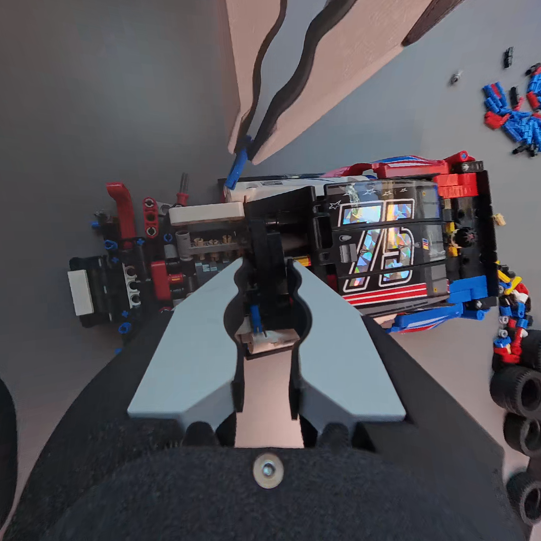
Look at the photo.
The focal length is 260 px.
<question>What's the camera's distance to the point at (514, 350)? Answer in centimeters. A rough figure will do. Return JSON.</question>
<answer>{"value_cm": 25}</answer>
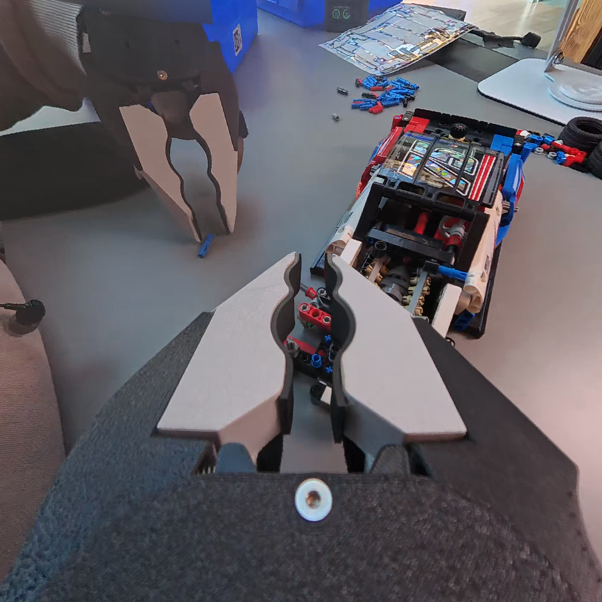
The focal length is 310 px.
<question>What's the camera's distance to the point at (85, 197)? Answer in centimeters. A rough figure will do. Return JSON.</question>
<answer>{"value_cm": 29}</answer>
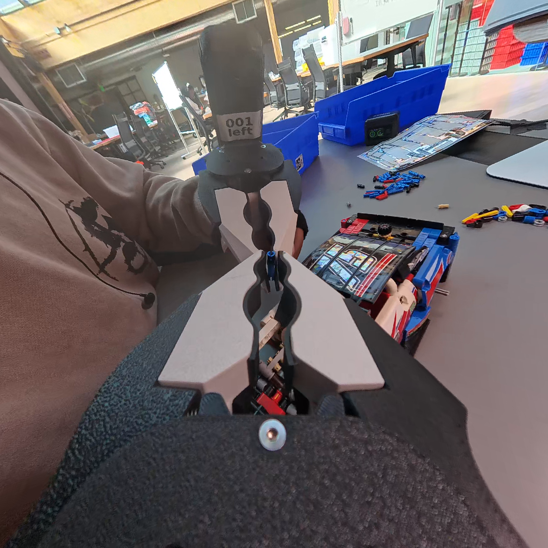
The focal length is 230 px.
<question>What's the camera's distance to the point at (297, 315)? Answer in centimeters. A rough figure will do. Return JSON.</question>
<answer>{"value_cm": 9}</answer>
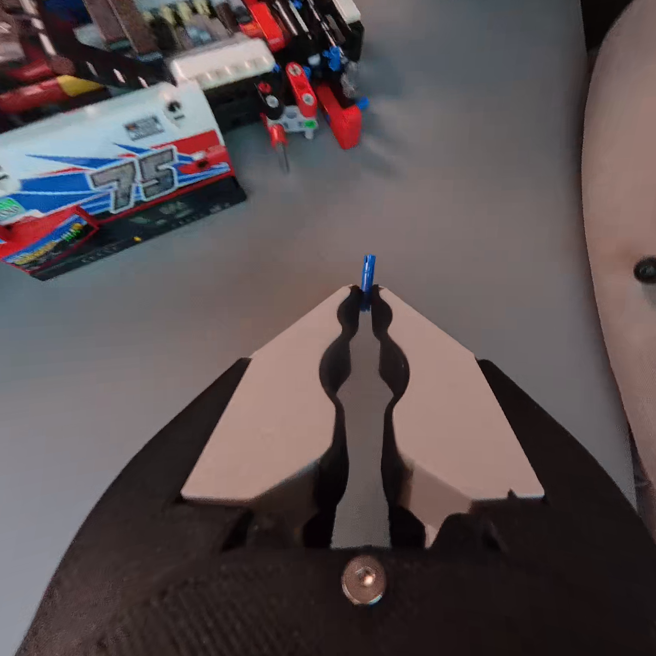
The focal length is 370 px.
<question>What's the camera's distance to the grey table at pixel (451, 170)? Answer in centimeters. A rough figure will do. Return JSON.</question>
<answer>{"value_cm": 20}</answer>
